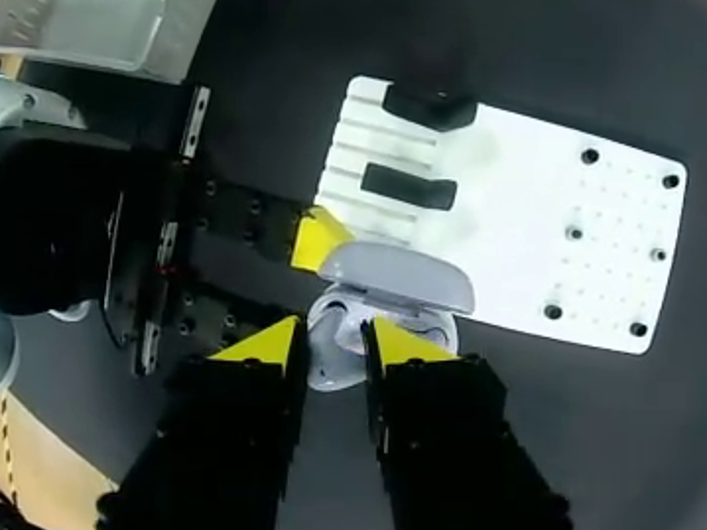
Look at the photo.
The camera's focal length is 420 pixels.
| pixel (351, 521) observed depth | 0.338 m |
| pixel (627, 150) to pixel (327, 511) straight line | 0.401 m |
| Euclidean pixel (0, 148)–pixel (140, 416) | 0.350 m |
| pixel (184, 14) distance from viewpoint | 0.297 m |
